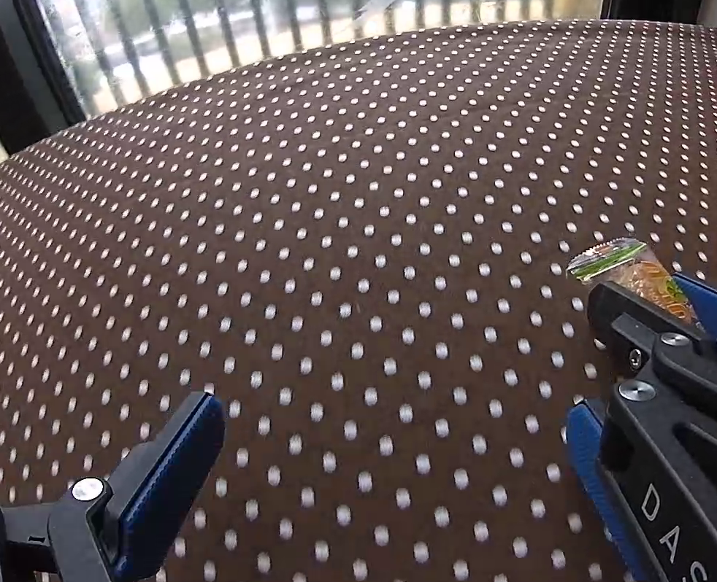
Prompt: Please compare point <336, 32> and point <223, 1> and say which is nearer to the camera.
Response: Point <223, 1>.

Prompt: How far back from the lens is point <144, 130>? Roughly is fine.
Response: 25 cm.

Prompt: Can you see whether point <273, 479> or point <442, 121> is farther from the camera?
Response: Point <442, 121>.

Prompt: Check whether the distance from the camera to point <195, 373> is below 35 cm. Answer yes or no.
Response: Yes.

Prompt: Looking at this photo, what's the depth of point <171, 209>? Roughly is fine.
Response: 20 cm.

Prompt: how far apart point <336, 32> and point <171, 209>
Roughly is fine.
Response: 33 cm.

